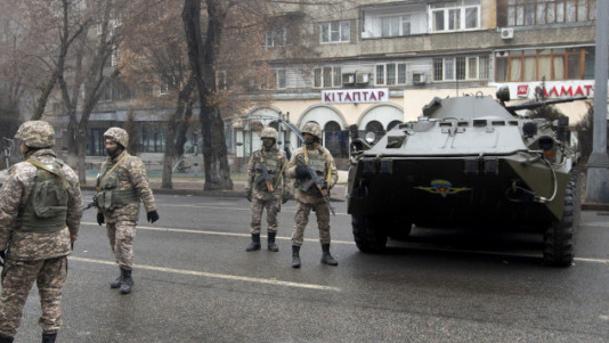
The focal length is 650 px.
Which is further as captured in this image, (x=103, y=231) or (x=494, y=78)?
(x=494, y=78)

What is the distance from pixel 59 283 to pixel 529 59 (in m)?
31.0

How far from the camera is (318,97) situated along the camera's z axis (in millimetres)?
36652

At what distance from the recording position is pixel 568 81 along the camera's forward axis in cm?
3116

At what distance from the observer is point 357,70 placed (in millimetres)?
35660

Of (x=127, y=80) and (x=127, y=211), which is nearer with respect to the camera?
(x=127, y=211)

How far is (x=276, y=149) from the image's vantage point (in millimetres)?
9853

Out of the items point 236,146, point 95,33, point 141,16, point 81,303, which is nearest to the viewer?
point 81,303

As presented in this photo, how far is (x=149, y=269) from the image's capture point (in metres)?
7.83

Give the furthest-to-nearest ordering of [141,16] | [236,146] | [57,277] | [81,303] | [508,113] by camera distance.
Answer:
[236,146] → [141,16] → [508,113] → [81,303] → [57,277]

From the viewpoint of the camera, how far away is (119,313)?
5.86 m

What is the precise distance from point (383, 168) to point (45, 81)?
2926 cm

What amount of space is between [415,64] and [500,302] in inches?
1145

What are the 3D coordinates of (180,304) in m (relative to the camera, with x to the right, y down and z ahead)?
(-1.19, 1.27, 6.18)

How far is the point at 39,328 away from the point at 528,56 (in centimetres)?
3069

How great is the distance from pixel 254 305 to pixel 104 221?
204 cm

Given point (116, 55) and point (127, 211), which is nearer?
point (127, 211)

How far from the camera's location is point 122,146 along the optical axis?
6.86m

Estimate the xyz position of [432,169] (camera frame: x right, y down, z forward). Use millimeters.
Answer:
(1469, -31, 7694)

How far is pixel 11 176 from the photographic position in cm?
433

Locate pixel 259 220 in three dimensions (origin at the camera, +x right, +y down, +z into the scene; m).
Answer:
(-0.66, 0.70, 9.40)

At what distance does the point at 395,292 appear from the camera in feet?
22.1

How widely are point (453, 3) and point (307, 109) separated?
957 centimetres
